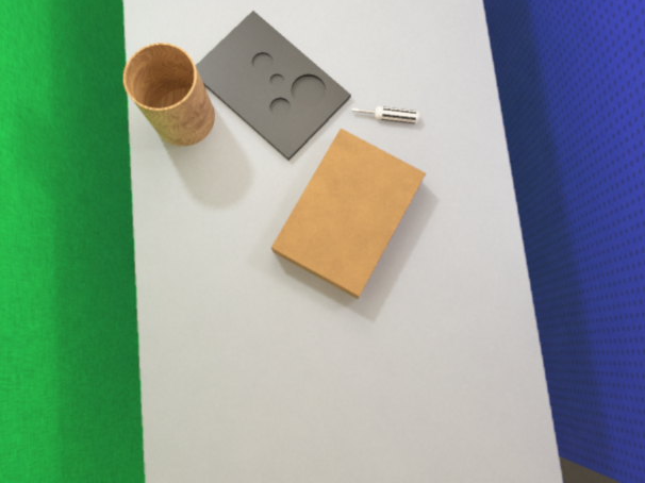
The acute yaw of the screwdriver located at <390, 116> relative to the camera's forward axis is 81°.
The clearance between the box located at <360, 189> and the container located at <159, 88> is 0.182 meters.
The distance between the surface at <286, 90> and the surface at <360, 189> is 0.206 meters.
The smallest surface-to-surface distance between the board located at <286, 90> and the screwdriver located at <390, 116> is 0.016 meters.
